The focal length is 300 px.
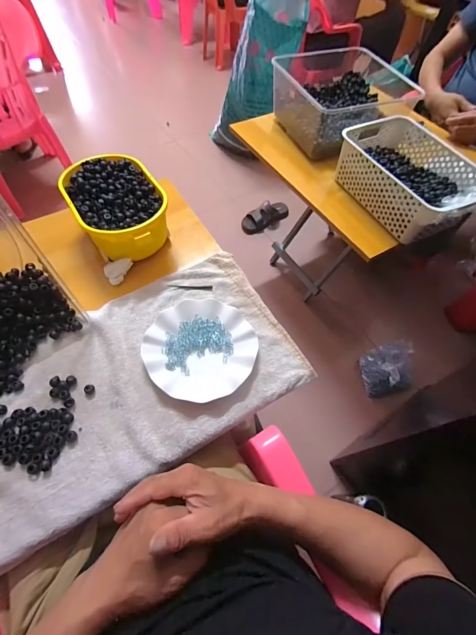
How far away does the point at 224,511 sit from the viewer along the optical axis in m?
0.31

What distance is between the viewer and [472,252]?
4.197ft

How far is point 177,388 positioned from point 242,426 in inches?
15.01

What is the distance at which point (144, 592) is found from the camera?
0.27 m

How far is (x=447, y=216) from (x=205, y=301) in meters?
0.52

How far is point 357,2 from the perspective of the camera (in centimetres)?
147.1

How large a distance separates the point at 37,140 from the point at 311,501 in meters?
2.07

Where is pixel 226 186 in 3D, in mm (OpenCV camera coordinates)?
(-64, -688, 1566)

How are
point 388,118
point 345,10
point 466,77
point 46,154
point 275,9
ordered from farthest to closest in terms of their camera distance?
point 46,154
point 345,10
point 275,9
point 466,77
point 388,118

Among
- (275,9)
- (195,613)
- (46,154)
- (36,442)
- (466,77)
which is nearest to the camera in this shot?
(195,613)

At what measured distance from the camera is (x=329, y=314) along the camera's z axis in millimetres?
1215

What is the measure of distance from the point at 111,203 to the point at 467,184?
761mm

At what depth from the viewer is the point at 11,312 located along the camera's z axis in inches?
18.81

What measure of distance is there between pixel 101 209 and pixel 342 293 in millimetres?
936

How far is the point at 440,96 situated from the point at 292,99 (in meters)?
0.56

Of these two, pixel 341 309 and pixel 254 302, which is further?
pixel 341 309

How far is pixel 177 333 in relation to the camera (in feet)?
1.70

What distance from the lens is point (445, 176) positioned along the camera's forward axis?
712mm

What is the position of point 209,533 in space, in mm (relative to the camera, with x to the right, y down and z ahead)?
(-28, 211, 290)

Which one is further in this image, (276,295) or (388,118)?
(276,295)

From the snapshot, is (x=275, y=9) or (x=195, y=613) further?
(x=275, y=9)

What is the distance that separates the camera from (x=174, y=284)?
0.58 m

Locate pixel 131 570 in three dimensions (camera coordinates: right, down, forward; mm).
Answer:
(-100, 237, 276)
